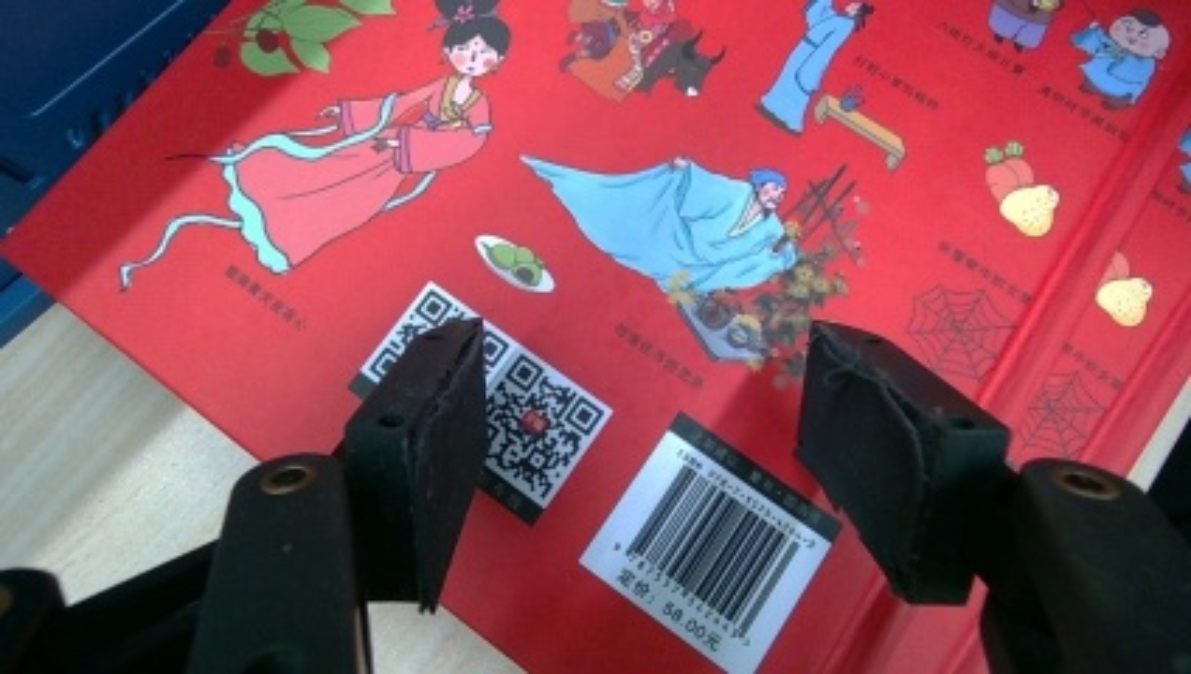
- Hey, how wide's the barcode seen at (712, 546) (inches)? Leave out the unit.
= 0.9
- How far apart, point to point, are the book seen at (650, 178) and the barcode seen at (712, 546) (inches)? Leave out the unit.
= 2.7
